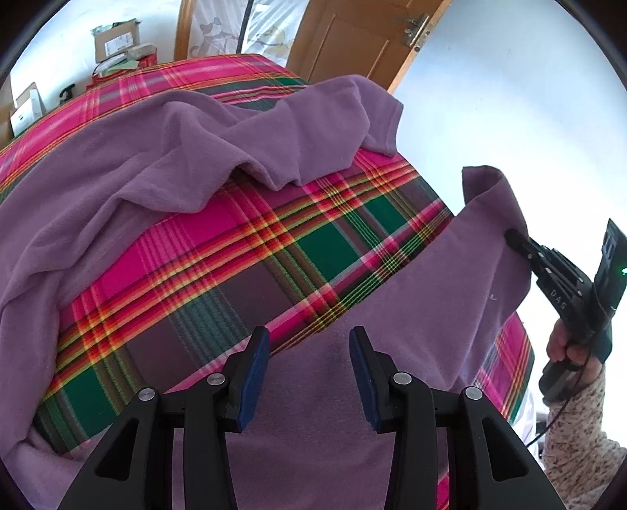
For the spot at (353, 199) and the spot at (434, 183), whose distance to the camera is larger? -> the spot at (434, 183)
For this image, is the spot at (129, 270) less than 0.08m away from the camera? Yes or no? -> no
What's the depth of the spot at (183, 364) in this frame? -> 0.116m
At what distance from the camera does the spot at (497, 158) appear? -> 0.754m
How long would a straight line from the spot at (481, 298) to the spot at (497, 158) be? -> 1.033m
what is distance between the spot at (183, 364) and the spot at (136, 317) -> 0.042m
